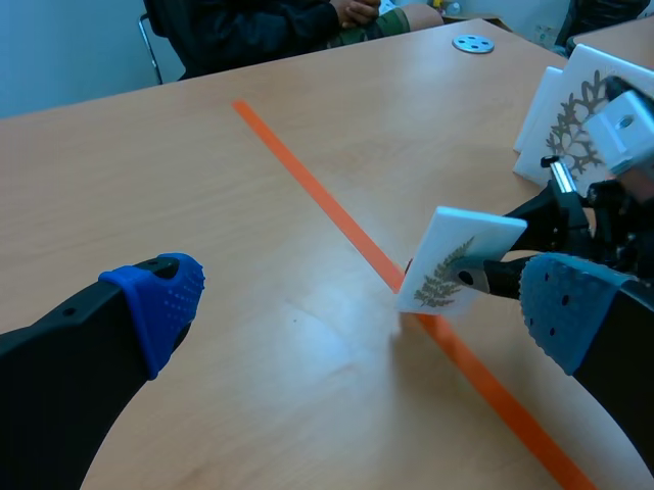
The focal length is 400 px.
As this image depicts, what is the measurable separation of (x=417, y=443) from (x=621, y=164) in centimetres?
20.7

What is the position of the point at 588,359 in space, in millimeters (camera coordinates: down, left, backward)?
(23, -57, -87)

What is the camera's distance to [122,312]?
0.274 ft

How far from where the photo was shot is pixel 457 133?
0.514 metres

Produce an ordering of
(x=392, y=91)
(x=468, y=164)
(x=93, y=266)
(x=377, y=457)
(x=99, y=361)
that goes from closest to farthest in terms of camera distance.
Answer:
(x=99, y=361)
(x=377, y=457)
(x=93, y=266)
(x=468, y=164)
(x=392, y=91)

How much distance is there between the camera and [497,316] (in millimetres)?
340

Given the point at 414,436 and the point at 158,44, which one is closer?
the point at 414,436

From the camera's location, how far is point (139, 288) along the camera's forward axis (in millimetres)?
87

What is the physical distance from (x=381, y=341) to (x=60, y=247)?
303mm

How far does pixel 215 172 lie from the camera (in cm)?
44.5

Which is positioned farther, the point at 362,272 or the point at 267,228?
the point at 267,228

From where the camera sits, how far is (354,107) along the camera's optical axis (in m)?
0.541

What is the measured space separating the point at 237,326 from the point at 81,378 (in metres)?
0.256

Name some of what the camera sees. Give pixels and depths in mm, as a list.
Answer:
- small white fern card (452, 258): 267 mm

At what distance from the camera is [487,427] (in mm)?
281

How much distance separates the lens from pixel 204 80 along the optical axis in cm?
57.0

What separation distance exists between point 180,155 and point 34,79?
27.40 inches

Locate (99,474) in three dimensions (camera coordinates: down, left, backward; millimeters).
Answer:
(141, 147, -253)
